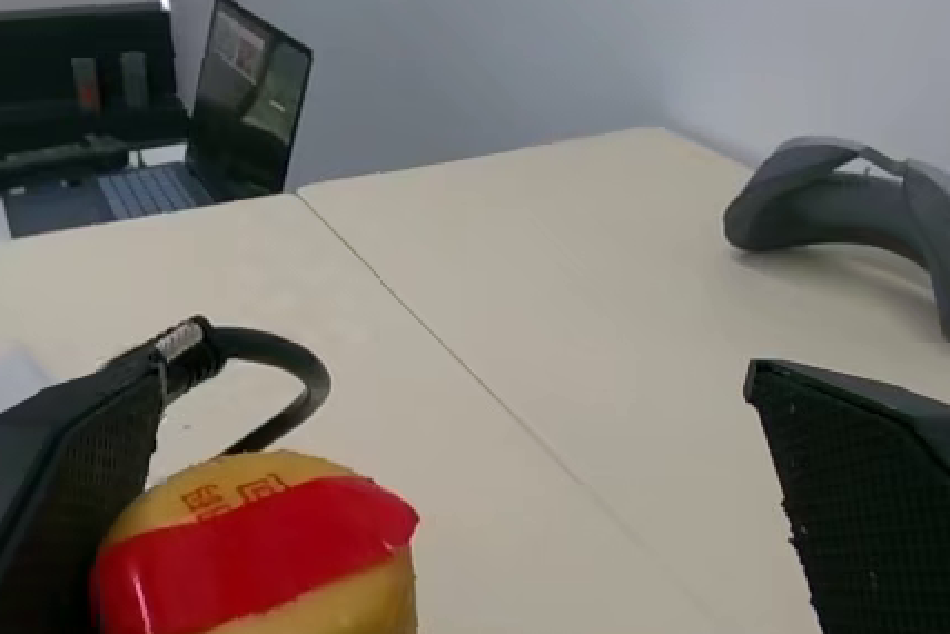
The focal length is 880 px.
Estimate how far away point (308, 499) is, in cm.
8.1
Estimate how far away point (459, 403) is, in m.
0.461
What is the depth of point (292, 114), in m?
0.843
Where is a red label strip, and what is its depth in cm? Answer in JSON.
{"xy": [170, 583], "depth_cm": 7.2}
